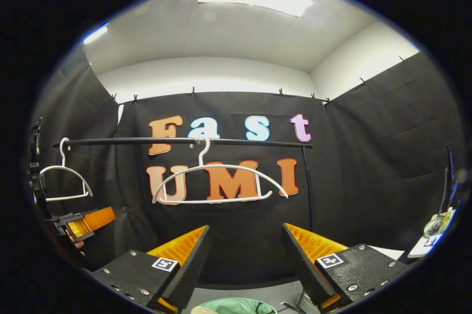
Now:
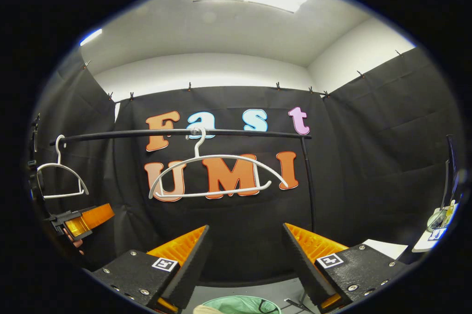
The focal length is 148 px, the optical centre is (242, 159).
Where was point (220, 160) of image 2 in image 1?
[222, 168]
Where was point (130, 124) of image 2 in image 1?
[133, 127]
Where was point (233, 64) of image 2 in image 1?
[237, 69]
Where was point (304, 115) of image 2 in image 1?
[305, 122]
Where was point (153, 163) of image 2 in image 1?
[156, 167]
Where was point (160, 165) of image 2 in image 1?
[162, 169]
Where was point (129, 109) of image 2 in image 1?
[133, 111]
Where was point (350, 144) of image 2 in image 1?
[351, 151]
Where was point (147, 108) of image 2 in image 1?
[150, 111]
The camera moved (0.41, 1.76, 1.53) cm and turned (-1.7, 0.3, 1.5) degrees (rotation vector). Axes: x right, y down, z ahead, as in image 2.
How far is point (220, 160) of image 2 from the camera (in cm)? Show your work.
In image 1: (222, 168)
Lens distortion: small
With the camera's turn undone = (222, 168) rotated by (1.7, -0.3, -1.5) degrees = (221, 164)
Disparity in y = 164 - 160 = 4 px, too small to triangulate
Estimated depth ≈ 101.5 cm
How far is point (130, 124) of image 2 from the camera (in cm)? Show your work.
In image 1: (133, 127)
Lens distortion: too large to triangulate
Estimated depth ≈ 91.7 cm
